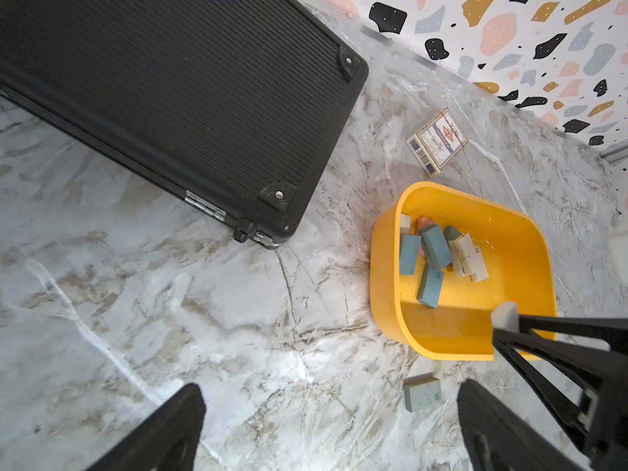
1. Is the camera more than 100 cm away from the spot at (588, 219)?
No
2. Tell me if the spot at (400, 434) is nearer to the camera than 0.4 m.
Yes
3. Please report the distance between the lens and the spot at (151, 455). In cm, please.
7.0 cm
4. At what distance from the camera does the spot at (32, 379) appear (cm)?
18.9 cm
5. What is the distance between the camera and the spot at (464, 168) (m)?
0.391 m
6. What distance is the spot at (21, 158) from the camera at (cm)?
21.4 cm
